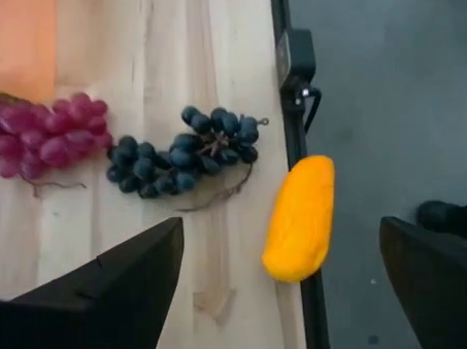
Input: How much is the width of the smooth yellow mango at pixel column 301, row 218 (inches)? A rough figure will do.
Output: 2 inches
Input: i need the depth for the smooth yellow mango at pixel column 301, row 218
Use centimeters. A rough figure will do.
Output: 27 centimeters
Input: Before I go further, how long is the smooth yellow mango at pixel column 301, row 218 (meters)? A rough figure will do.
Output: 0.11 meters
